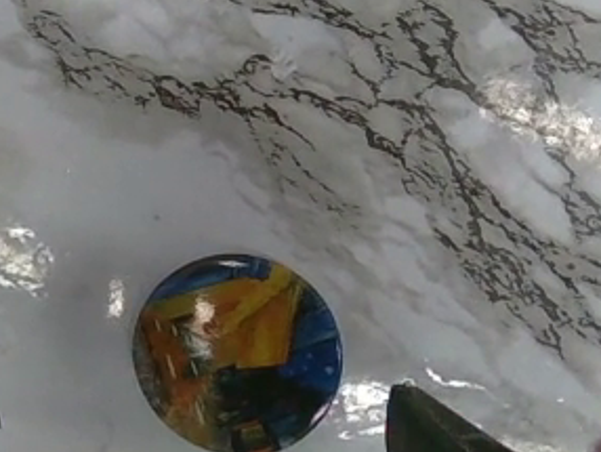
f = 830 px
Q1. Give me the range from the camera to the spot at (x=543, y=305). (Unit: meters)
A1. 0.176 metres

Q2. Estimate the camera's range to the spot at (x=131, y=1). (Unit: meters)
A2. 0.157 metres

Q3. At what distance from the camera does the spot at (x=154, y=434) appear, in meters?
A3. 0.177 metres

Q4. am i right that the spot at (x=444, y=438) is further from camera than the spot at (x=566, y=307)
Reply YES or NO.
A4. NO

